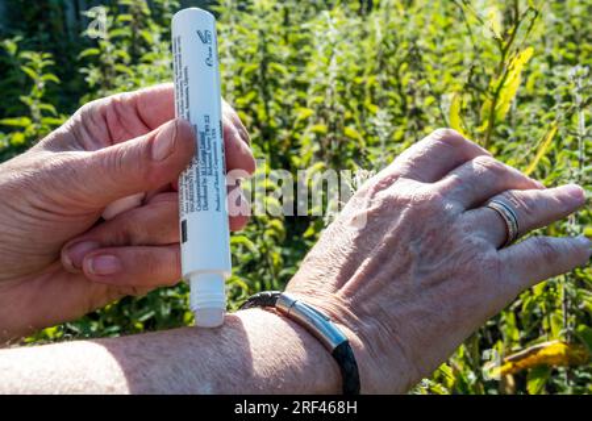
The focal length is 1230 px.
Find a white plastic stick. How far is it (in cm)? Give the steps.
Pixel: (204, 166)
Endpoints: (194, 8), (209, 326)
Span in pixels = sqrt((209 - 194)**2 + (326 - 8)**2) = 318 px
Actual span ~ 12.9 cm
Depth = focal length * actual span / span in pixels = 1230 * 12.9 / 318 = 49.9 cm
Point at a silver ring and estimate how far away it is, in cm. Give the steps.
Pixel: (507, 219)
Endpoints: (496, 199), (515, 238)
Span in pixels = sqrt((515 - 496)**2 + (238 - 199)**2) = 43 px
Actual span ~ 1.8 cm
Depth = focal length * actual span / span in pixels = 1230 * 1.8 / 43 = 51.5 cm
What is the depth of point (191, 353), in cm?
44.6
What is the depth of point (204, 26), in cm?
50.3
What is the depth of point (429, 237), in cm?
50.9
